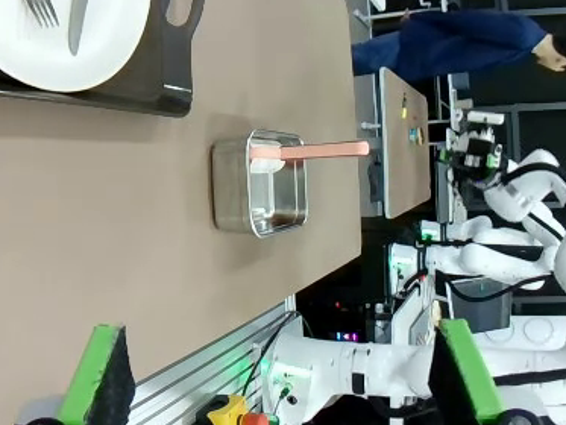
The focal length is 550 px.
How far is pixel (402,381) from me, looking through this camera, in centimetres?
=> 103.6 centimetres, roughly.
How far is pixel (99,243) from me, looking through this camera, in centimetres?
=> 46.5 centimetres, roughly.
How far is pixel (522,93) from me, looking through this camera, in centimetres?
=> 415.4 centimetres, roughly.
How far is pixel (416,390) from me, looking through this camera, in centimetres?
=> 102.5 centimetres, roughly.
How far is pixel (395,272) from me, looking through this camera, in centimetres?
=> 218.7 centimetres, roughly.
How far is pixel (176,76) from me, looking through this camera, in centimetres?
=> 54.5 centimetres, roughly.
